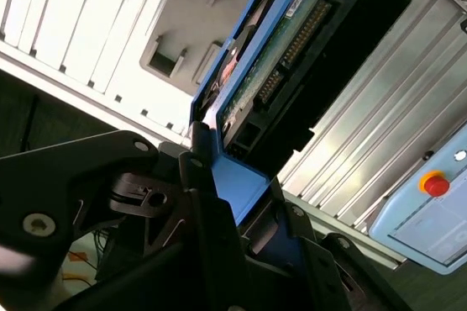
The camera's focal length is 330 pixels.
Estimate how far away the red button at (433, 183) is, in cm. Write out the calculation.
Real span ≈ 3.5 cm
Opposite edges: (427, 173), (440, 195)
Span in pixels = sqrt((440 - 427)^2 + (195 - 173)^2) = 26 px
Distance = focal length * real span / span in pixels = 330 * 3.5 / 26 = 44.4 cm
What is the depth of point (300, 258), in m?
0.100
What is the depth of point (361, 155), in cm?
50.3
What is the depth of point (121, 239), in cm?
123.0
